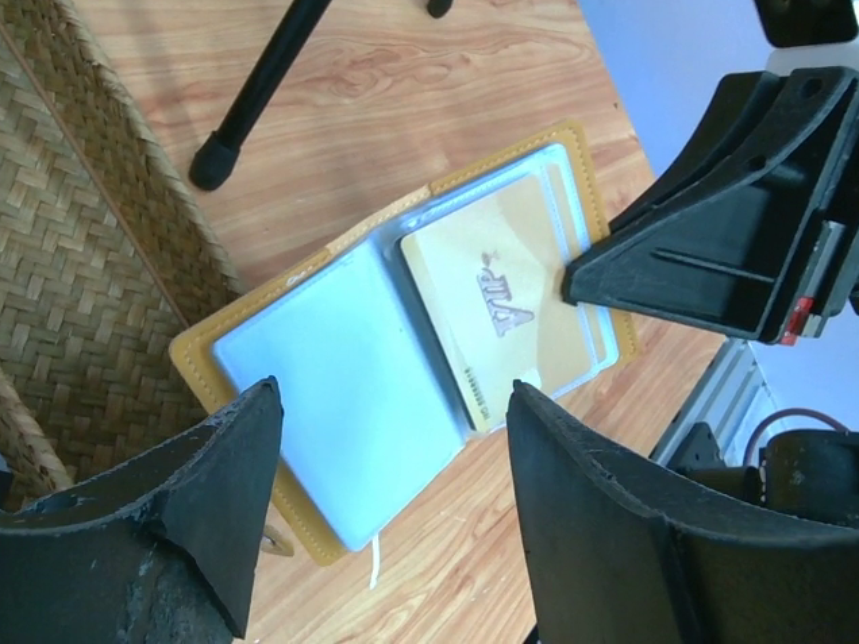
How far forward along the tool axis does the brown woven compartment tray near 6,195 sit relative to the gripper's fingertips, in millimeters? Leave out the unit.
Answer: 107
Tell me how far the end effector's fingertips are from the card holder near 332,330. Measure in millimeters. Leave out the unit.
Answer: 46
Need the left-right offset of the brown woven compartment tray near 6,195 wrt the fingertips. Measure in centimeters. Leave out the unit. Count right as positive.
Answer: -15.8
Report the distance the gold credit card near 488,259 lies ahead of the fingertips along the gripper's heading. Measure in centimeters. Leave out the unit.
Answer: 6.4
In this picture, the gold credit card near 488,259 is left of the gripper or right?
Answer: right
